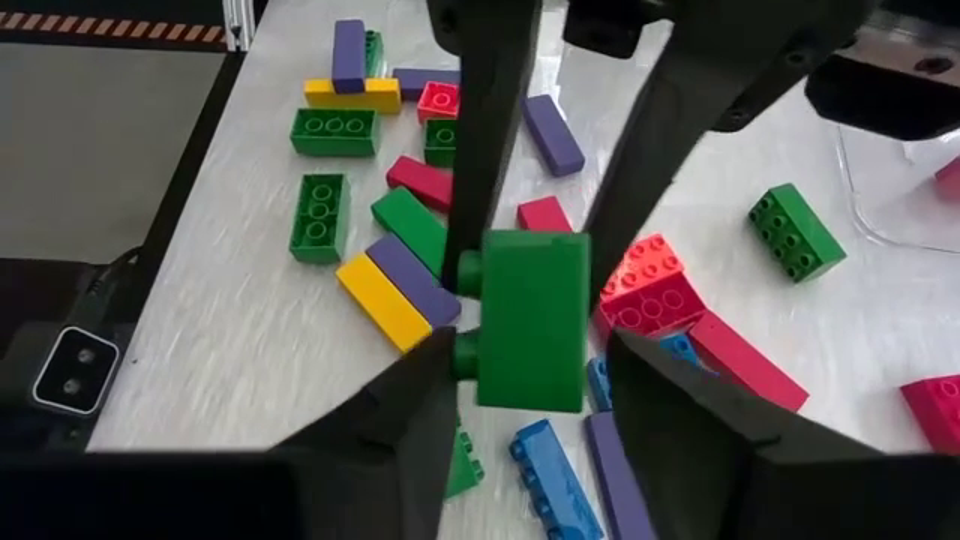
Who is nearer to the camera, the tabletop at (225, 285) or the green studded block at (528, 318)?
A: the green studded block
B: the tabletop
A
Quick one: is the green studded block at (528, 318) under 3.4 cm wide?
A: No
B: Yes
B
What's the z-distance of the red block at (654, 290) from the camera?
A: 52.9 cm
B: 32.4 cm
B
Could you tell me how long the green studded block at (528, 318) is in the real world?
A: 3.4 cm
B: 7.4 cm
A
